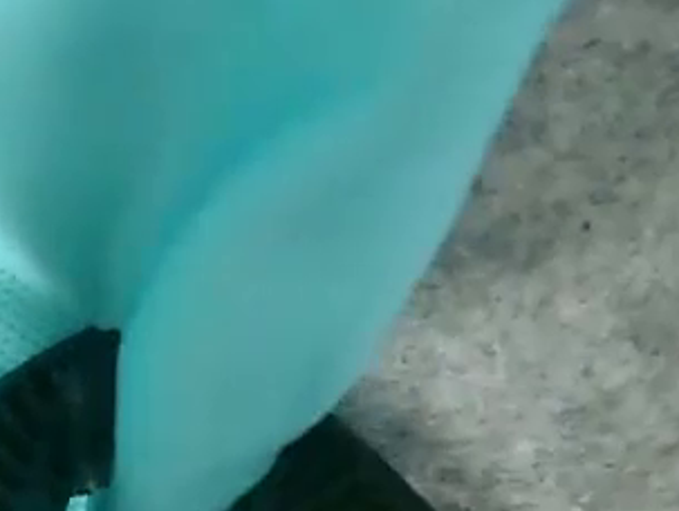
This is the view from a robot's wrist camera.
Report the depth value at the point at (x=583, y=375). It's roughly 13.2 centimetres from the lens.
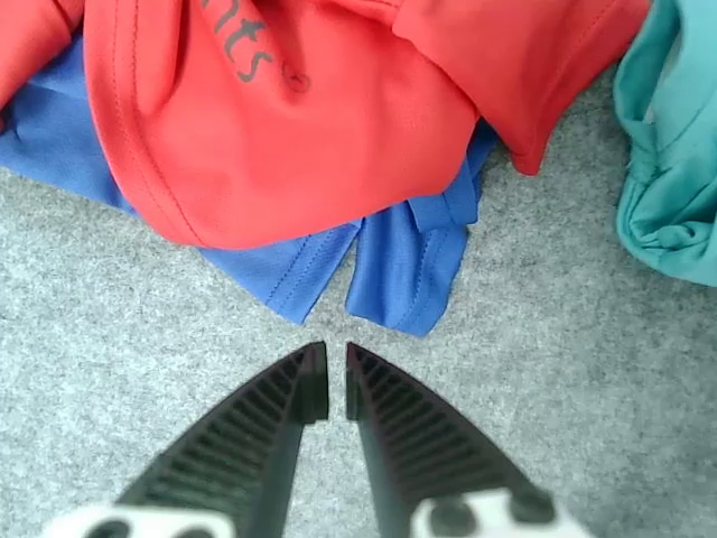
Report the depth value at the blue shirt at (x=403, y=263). It's roughly 21.4 centimetres from the lens.
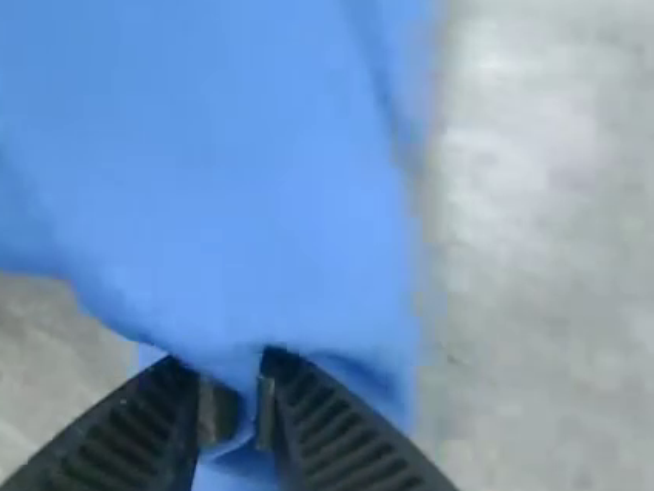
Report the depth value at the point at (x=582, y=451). It's roughly 18.4 centimetres from the lens.
